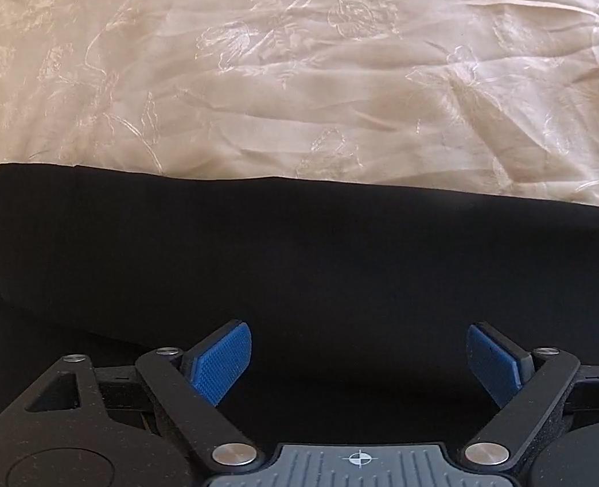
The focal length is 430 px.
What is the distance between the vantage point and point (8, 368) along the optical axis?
29.8 cm

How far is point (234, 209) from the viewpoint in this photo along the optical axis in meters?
0.28

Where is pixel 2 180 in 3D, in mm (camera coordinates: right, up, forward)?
(-289, 56, 336)

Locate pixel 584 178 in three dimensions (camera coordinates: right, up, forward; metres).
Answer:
(0.191, 0.044, 0.239)

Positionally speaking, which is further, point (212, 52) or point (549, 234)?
point (212, 52)

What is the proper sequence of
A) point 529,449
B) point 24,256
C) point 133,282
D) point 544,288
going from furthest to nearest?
point 24,256 → point 133,282 → point 544,288 → point 529,449

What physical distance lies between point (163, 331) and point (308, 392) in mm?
99

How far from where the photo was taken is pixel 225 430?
0.233 feet

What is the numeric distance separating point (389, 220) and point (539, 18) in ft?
0.70

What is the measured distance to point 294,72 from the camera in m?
0.30

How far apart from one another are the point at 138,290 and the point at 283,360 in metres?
0.11

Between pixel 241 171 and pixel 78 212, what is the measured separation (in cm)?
13.8

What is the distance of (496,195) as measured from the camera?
247 millimetres

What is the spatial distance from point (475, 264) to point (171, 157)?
0.23 meters

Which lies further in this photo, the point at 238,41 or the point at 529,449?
the point at 238,41

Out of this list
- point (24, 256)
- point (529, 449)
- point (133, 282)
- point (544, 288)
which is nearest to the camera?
point (529, 449)

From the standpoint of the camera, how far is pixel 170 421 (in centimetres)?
7.6

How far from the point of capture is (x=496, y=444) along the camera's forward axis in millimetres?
61

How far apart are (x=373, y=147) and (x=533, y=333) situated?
15.5cm

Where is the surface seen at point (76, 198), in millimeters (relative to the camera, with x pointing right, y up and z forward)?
(-180, 34, 308)

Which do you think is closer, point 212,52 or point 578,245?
point 578,245

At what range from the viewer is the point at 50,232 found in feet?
1.00

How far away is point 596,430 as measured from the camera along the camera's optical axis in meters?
0.06
